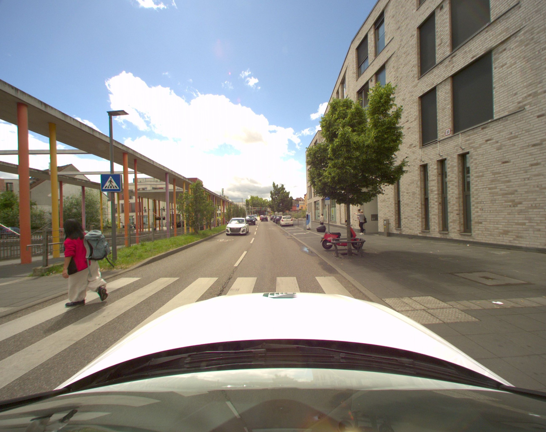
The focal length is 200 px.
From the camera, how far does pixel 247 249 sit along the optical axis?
9.76 metres

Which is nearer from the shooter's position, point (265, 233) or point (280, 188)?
point (265, 233)

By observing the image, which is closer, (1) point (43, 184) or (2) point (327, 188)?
(2) point (327, 188)

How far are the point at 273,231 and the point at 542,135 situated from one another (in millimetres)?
17794

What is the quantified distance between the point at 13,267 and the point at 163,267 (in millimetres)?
6175

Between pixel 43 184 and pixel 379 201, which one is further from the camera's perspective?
pixel 43 184

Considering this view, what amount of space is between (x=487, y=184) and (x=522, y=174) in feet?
3.17

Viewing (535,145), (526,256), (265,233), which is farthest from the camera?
(265,233)

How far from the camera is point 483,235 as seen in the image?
7.69 m

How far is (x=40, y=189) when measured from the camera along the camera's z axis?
1427 inches

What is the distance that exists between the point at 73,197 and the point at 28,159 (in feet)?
144

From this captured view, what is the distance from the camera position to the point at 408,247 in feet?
27.2

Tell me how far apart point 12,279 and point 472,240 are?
592 inches

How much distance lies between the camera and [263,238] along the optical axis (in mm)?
14186

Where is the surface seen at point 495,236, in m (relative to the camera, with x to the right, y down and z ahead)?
(7.83, 0.78, 7.32)

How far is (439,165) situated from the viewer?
9.36 metres

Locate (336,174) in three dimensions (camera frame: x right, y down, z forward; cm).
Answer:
(180, -121, 620)

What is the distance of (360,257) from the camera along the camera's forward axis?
711cm

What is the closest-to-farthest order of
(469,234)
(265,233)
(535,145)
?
(535,145)
(469,234)
(265,233)

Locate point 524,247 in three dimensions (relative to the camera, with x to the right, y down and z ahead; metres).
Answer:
(7.95, 1.05, 6.56)

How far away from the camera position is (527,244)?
6.50 meters

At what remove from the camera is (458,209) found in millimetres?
8524

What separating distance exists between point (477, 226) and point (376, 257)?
452cm
